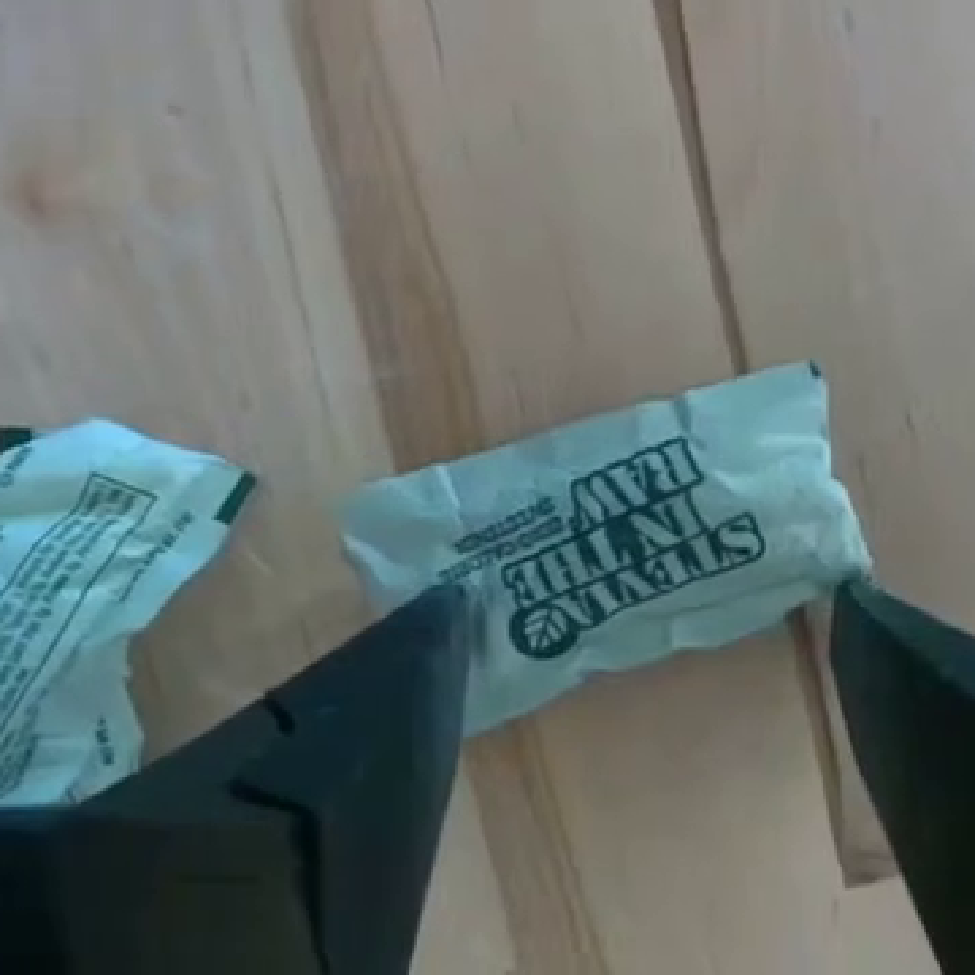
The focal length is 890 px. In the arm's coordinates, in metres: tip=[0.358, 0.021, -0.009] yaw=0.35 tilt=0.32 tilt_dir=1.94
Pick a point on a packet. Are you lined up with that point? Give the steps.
Packet: pixel (784, 464)
Where the gripper would land: (671, 635)
Error right in the picture ≈ 0.012 m
Error up in the picture ≈ 0.021 m
Picture right, in the arm's axes = (cos(yaw), sin(yaw)) = (cos(0.35), sin(0.35)) = (0.939, 0.343)
Picture up, in the arm's axes = (-sin(yaw), cos(yaw)) = (-0.343, 0.939)
Move = error right × picture right + error up × picture up = 0.012 × (0.939, 0.343) + 0.021 × (-0.343, 0.939) = (0.004, 0.024) m
New position = tip + move = (0.358, 0.021) + (0.004, 0.024) = (0.362, 0.045) m
Distance to move = √(0.004² + 0.024²) = 0.024 m
Lined up (within 0.02 m)? 0.024 ≥ 0.02, so no
